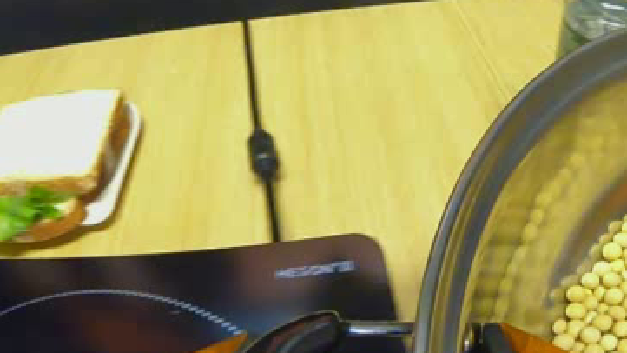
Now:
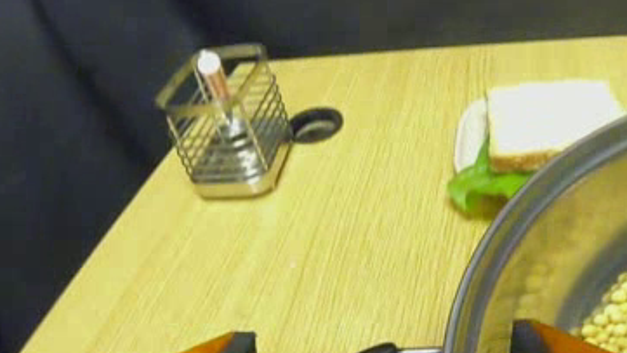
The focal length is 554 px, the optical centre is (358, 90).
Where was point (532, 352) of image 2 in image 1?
on the gripper
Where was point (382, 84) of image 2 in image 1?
out of view
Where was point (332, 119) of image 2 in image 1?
out of view
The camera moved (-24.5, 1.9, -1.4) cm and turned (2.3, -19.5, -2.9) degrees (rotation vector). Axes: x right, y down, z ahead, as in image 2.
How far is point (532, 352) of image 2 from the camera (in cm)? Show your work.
Match in image 1: it moves with the camera, so can't triangulate
Depth ≈ 12.2 cm
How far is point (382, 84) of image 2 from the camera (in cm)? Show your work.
Match in image 1: out of view, so can't triangulate
Depth ≈ 59.9 cm
